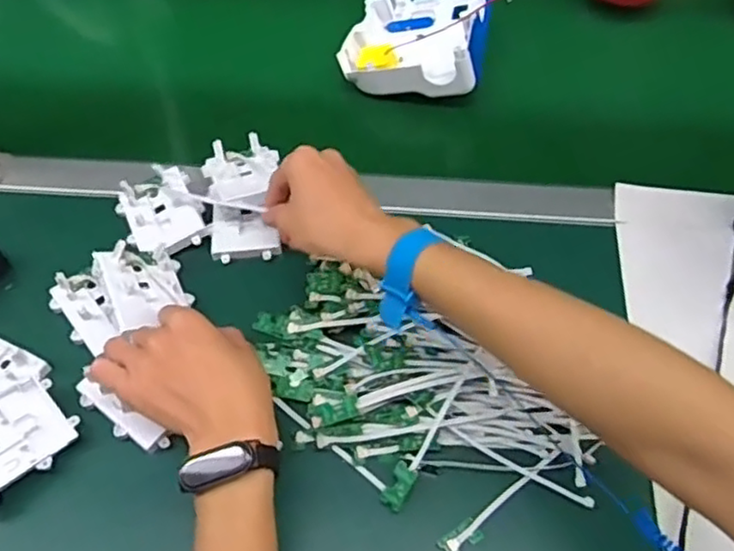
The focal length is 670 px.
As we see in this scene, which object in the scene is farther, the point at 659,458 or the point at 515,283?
the point at 515,283

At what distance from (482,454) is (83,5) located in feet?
2.976

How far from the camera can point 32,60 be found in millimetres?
1036

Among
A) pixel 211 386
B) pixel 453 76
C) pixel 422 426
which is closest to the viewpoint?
pixel 211 386

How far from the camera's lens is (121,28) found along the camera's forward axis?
1.057 meters

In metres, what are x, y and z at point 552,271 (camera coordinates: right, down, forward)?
(0.166, -0.004, 0.584)

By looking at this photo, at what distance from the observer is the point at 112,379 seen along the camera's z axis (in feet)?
1.532

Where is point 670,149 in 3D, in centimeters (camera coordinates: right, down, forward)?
(37.8, -15.5, 79.8)

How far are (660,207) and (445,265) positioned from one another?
0.286m

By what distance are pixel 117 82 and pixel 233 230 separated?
2.155 feet

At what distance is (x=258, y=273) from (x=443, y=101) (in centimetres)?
27.0

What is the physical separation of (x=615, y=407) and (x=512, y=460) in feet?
0.465

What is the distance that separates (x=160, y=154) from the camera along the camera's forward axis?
3.998 feet

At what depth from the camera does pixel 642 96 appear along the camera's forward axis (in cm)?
80.6

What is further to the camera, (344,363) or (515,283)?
(344,363)

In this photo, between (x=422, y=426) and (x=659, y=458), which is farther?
(x=422, y=426)

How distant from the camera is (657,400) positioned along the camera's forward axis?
350 millimetres

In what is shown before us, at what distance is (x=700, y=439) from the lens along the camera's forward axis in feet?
1.106

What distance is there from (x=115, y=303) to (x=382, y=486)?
0.249 metres

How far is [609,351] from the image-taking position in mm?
364

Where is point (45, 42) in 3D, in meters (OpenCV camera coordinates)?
(-0.486, -0.356, 1.029)

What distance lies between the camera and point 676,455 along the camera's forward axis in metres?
0.346

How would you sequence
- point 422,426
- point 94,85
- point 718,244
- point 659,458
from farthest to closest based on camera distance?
point 94,85 > point 718,244 > point 422,426 > point 659,458
